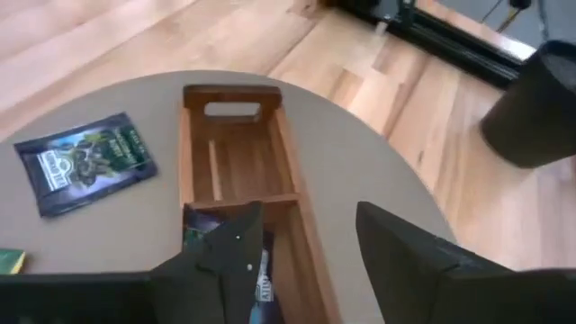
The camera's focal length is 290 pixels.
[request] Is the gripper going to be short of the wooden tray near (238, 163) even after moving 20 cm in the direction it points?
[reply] no
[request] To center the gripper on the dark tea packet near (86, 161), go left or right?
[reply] left
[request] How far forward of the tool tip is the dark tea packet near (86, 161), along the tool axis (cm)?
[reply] 10 cm
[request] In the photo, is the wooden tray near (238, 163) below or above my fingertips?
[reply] above
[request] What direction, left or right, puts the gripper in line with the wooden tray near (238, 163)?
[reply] left
